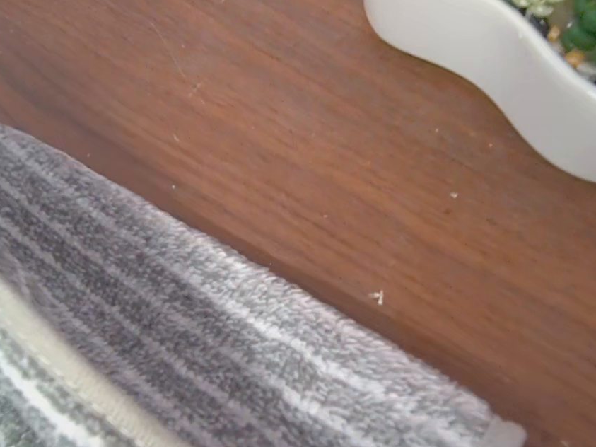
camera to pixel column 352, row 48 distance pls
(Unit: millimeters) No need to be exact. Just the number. 229
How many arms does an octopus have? Eight arms
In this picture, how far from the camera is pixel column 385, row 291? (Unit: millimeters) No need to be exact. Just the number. 172
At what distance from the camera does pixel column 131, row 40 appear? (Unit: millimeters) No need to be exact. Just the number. 256
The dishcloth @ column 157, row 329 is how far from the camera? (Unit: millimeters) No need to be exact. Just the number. 169
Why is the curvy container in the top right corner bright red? The curvy container in the top right is white, not red.
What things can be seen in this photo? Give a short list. Striped cloth, planter, plants, wooden surface
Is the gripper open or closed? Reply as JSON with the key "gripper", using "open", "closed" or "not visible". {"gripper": "not visible"}
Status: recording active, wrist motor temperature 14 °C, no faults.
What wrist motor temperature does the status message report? 14 °C
